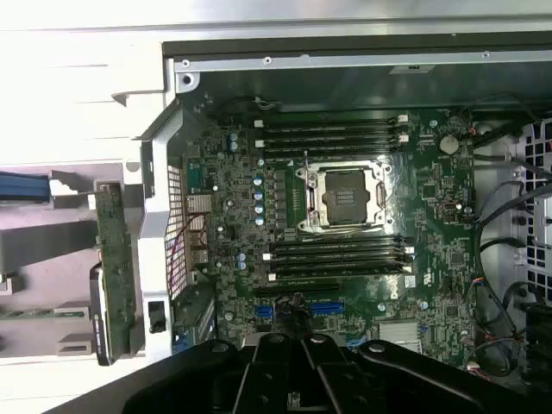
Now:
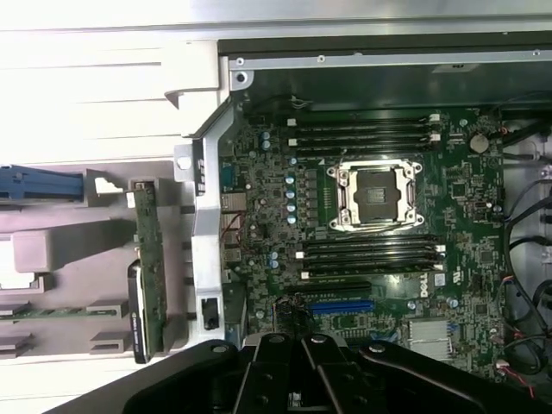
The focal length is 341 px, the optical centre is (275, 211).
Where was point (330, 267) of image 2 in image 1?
[299, 269]
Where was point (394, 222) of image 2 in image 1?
[364, 223]
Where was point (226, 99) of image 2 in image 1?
[173, 101]
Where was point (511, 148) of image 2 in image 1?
[482, 149]
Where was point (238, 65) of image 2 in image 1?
[184, 68]
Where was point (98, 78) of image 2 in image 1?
[67, 79]
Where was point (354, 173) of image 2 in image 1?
[323, 175]
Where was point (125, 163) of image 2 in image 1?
[93, 164]
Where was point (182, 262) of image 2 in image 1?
hidden
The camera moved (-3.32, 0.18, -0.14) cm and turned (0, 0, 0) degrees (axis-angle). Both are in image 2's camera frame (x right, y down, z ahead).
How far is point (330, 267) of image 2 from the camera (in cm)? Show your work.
Same point in image 1: (299, 269)
Lens distortion: small
Corrected for the turn = (299, 269) rotated by (0, 0, 0) degrees = (299, 269)
Parallax in x = 299 - 330 = -31 px
Pixels from centre = 299 - 275 = 24 px
Depth = (focal length * move right - pixels from centre * move ahead) / parallax = (341 * (-3.32) - 24 * (-0.14)) / (-31) = (-1132.12 - (-3.36)) / (-31) = -1128.76 / (-31) = 36.4 cm
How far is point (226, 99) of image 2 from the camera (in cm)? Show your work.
Same point in image 1: (173, 101)
Lens distortion: small
Corrected for the turn = (173, 101) rotated by (0, 0, 0) degrees = (173, 101)
Parallax in x = 173 - 226 = -53 px
Pixels from centre = 173 - 275 = -102 px
Depth = (focal length * move right - pixels from centre * move ahead) / parallax = (341 * (-3.32) - (-102) * (-0.14)) / (-53) = (-1132.12 - 14.28) / (-53) = -1146.4 / (-53) = 21.6 cm
